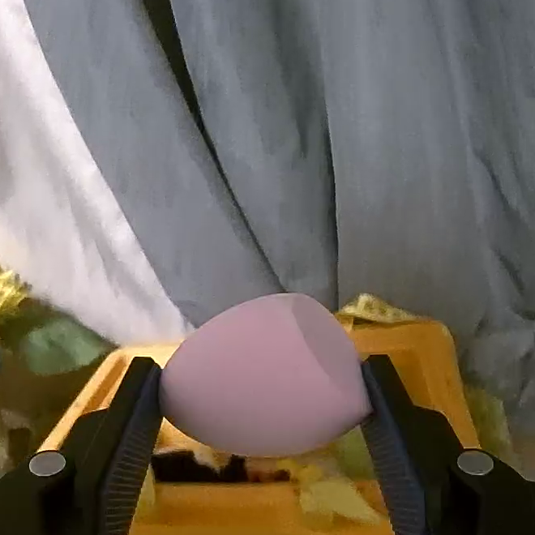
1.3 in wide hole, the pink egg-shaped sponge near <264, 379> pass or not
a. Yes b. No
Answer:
b
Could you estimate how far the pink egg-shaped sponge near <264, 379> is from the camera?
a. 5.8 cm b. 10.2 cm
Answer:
b
